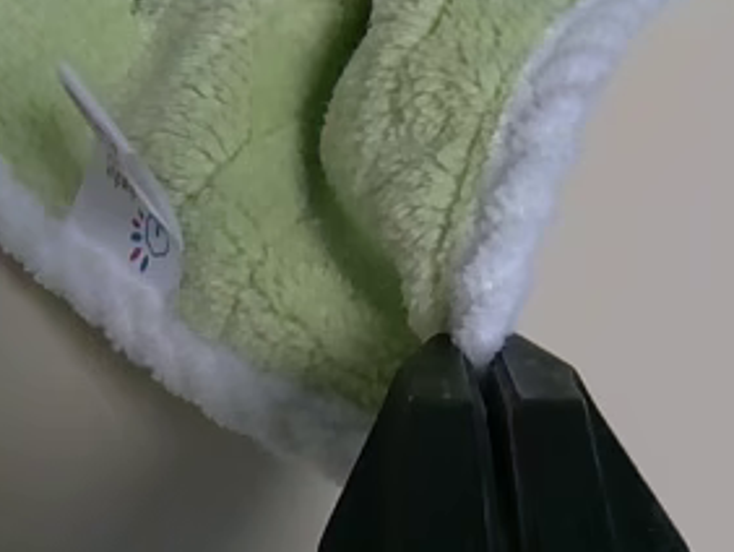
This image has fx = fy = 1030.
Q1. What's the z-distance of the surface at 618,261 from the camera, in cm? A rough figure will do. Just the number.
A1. 21

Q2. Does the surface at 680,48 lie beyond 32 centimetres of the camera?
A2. No.

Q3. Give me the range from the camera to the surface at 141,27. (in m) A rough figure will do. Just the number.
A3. 0.16

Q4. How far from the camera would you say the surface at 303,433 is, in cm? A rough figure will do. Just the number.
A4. 14

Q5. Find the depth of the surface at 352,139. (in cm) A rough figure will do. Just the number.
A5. 14

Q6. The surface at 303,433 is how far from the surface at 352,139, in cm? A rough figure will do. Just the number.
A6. 4

